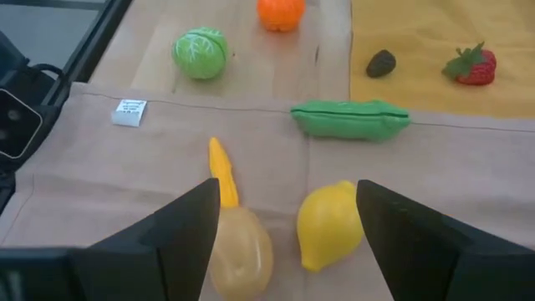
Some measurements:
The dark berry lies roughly 8 inches from the fingertips.
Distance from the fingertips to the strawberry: 10 inches.
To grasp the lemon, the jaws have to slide right.
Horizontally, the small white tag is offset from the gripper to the left.
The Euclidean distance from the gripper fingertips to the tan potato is 3 inches.
